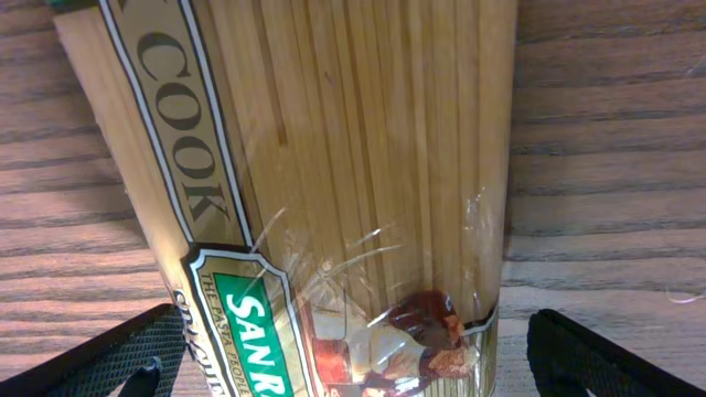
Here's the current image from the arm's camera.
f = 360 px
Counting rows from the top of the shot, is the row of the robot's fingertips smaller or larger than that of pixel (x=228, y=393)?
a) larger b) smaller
b)
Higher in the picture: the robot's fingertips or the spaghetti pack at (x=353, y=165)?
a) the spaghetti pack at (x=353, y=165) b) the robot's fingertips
a)
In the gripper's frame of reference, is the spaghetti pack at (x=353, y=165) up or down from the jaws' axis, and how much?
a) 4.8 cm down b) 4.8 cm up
b)
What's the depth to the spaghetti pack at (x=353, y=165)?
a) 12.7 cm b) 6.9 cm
b)
